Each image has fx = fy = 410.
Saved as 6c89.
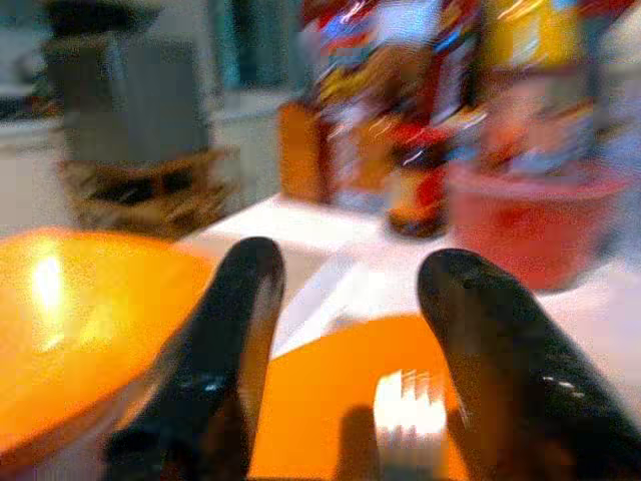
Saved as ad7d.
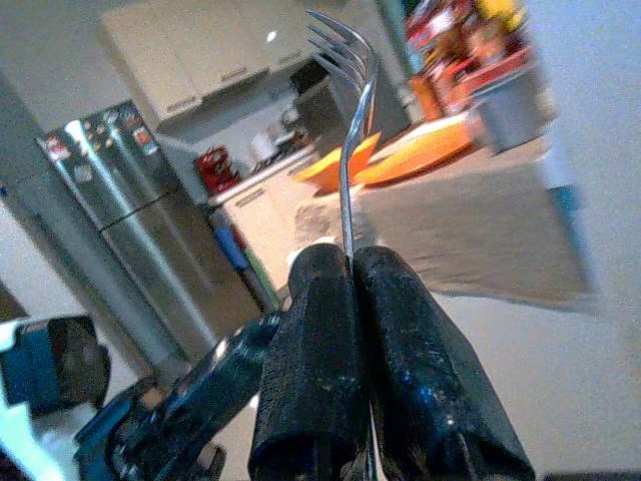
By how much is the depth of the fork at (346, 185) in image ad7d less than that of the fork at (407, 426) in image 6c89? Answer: 2.9 centimetres
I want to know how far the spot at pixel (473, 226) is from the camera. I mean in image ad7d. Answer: 57.4 centimetres
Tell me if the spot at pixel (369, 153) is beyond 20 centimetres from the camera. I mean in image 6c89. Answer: yes
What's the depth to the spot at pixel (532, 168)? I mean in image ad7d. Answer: 45.8 centimetres
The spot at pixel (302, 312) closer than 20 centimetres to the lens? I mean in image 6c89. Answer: no
